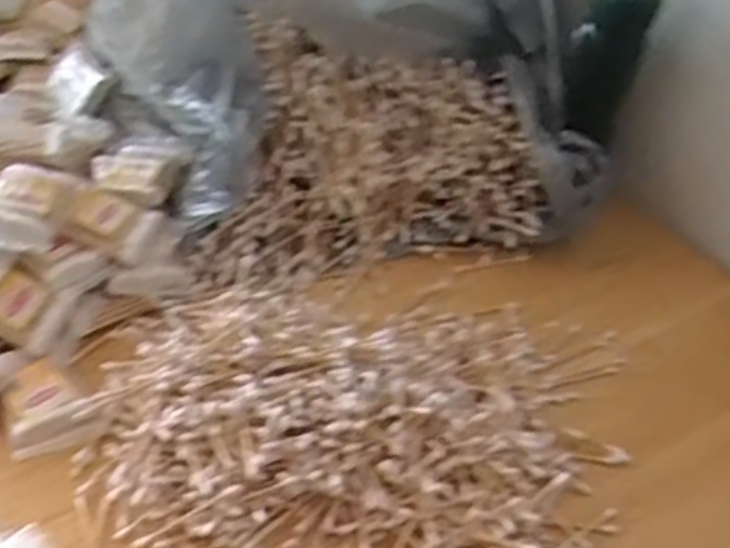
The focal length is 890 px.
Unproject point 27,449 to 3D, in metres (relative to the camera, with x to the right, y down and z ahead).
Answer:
(-0.213, 0.111, 0.541)

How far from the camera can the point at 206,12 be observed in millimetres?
689

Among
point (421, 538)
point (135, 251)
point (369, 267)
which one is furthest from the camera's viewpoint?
point (369, 267)

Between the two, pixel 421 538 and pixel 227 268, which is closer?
pixel 421 538

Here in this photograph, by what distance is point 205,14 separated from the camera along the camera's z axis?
690 millimetres

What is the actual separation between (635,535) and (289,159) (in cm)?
36.8

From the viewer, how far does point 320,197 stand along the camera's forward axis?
0.694 metres

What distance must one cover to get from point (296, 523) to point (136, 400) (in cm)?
12.6

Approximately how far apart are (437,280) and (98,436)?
10.77 inches

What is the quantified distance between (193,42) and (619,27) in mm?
317

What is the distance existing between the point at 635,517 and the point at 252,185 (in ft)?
1.199

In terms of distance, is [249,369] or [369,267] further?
[369,267]

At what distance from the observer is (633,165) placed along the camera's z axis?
29.70 inches

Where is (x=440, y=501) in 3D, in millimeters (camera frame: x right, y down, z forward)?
(46, 139, 549)

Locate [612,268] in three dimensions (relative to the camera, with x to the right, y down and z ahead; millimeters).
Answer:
(187, -3, 708)

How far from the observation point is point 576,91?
0.716 m

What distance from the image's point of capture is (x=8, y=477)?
0.530 metres

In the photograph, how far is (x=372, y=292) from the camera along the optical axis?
67.8 centimetres

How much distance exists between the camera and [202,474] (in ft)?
1.699

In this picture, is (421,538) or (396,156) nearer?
(421,538)

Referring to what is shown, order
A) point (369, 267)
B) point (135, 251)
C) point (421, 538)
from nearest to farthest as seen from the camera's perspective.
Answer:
point (421, 538)
point (135, 251)
point (369, 267)

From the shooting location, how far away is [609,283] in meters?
0.702

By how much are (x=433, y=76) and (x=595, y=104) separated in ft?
0.421
